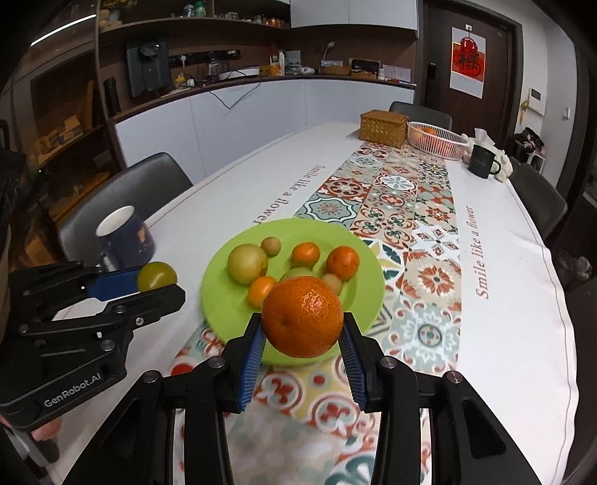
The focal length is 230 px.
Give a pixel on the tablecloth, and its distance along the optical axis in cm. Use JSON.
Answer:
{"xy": [481, 257], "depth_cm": 30.8}

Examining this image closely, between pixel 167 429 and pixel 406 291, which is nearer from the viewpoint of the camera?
pixel 167 429

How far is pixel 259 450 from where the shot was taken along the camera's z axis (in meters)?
0.149

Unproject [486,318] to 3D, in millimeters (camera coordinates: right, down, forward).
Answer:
(249, 83, 228)

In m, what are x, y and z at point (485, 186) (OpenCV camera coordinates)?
(0.567, -0.218, 0.517)

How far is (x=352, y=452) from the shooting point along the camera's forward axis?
0.477 ft

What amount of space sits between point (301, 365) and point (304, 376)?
0.044 ft

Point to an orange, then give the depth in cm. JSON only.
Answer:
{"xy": [302, 317], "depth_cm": 9.0}

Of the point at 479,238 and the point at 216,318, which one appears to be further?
the point at 479,238

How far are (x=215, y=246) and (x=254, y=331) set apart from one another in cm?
27.7

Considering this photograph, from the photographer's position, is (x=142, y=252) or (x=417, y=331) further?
(x=142, y=252)

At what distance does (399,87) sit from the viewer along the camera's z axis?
126.4cm

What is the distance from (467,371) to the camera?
0.185 metres

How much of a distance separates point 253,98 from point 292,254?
4.284ft

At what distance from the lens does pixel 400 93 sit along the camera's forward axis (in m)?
1.298

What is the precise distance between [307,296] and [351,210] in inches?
13.13

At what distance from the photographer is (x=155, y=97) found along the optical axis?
91.6cm

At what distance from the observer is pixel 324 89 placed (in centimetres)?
152.6

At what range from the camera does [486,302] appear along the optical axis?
24.6 centimetres
